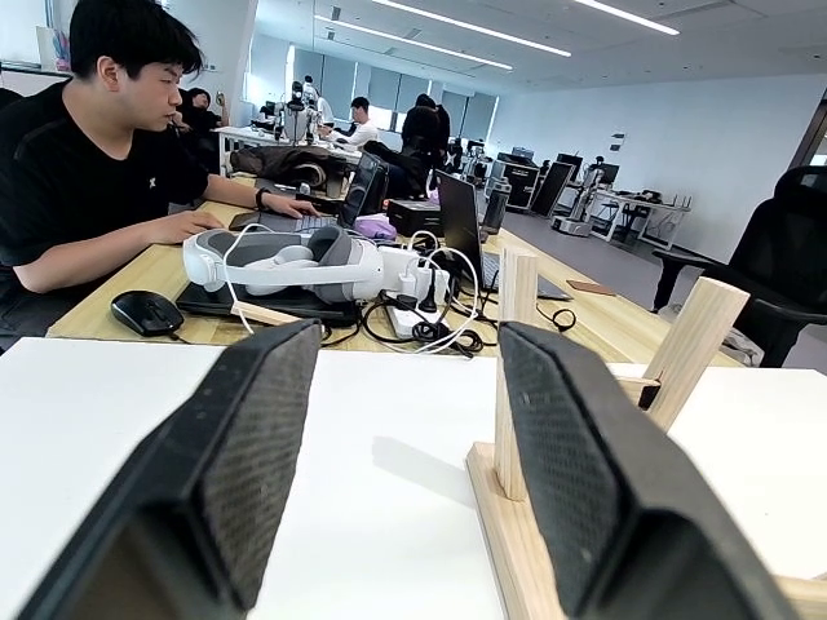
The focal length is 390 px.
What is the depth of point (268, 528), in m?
0.073
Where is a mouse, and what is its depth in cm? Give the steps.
Position in the image: (147, 313)
Opposite edges: (119, 294), (174, 331)
Size in pixels = √((174 − 119)² + (331 − 294)²) = 66 px
Real size ≈ 9.3 cm
Depth = focal length × real size / size in pixels = 390 × 9.3 / 66 = 55.0 cm
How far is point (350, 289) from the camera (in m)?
0.613
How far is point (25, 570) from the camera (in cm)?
24.2
